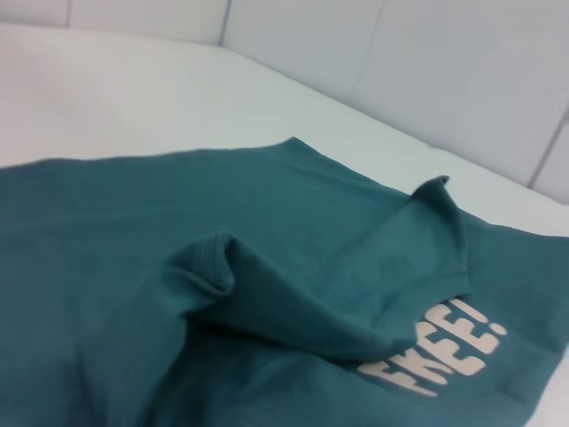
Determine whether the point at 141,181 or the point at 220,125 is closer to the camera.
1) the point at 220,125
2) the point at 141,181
2) the point at 141,181
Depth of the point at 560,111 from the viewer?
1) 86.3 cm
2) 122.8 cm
1) 86.3 cm
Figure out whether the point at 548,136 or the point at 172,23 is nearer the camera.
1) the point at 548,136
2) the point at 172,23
1) the point at 548,136
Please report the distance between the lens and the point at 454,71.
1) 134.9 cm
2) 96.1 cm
2) 96.1 cm
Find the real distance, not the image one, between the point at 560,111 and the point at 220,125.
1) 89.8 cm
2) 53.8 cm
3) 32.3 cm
2) 53.8 cm
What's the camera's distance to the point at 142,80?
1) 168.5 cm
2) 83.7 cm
2) 83.7 cm
